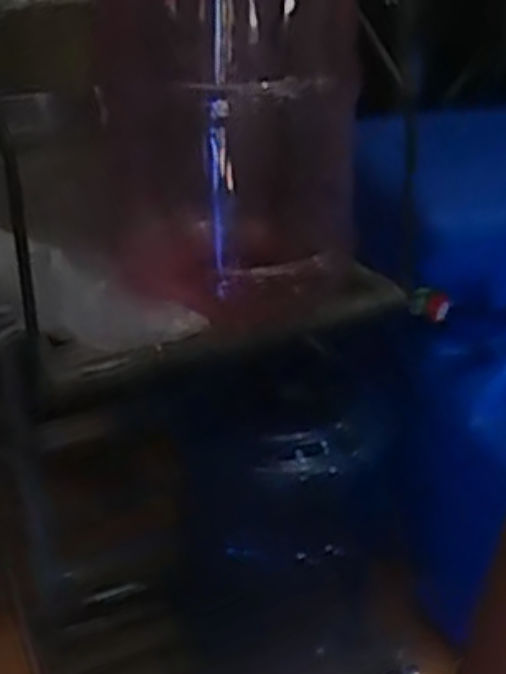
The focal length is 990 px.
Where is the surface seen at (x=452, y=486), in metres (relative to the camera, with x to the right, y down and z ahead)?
(0.264, 0.198, 1.290)

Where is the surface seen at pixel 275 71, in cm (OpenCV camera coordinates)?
(2.1, -24.8, 93.1)

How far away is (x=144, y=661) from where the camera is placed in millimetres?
1329

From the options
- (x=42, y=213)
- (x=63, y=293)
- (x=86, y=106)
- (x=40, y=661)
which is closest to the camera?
(x=63, y=293)

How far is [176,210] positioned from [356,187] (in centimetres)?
21.8

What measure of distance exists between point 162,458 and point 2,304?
0.596m

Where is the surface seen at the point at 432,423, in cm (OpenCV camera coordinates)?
(23.2, 11.2, 126.0)

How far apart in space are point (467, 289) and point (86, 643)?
0.698m

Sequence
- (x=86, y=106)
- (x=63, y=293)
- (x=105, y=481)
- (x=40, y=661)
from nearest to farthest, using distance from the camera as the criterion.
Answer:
(x=63, y=293) → (x=86, y=106) → (x=40, y=661) → (x=105, y=481)

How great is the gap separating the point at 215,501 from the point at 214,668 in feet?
0.775

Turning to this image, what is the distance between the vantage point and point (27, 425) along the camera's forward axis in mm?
1282

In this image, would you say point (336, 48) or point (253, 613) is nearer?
point (336, 48)

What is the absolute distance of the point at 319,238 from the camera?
3.495 ft

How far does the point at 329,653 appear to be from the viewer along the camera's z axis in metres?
1.300

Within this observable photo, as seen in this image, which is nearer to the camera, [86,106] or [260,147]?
[260,147]

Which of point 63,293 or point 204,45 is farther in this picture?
point 204,45

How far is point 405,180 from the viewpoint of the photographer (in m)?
1.152

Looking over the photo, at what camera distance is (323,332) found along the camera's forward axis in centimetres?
112.1

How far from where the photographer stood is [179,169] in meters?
1.153

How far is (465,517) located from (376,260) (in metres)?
0.408

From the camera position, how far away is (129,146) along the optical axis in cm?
109.0

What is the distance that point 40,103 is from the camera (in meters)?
1.120

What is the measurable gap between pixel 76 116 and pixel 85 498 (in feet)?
1.874
